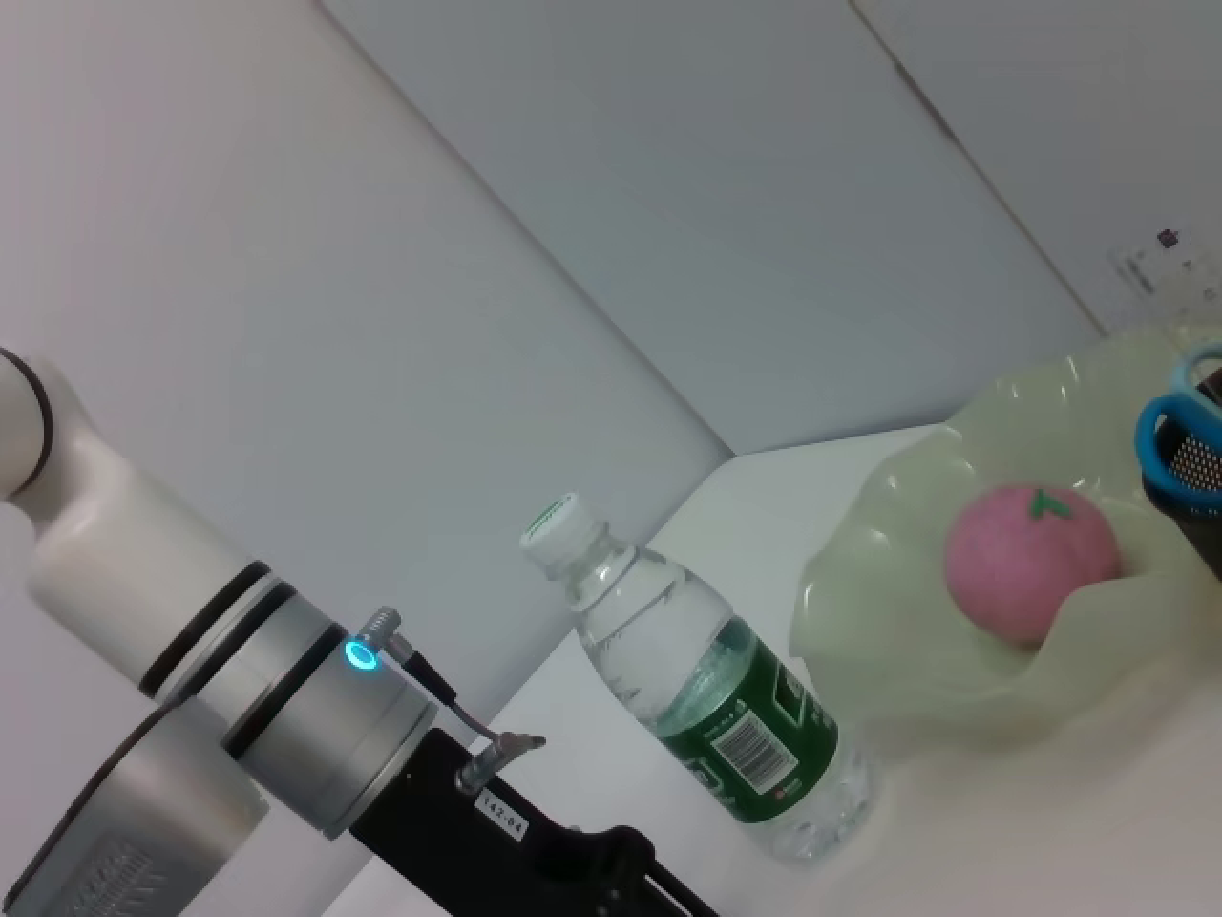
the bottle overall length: 0.180 meters.
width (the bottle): 0.058 meters.
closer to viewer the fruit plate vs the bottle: The bottle.
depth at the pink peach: 0.448 meters.
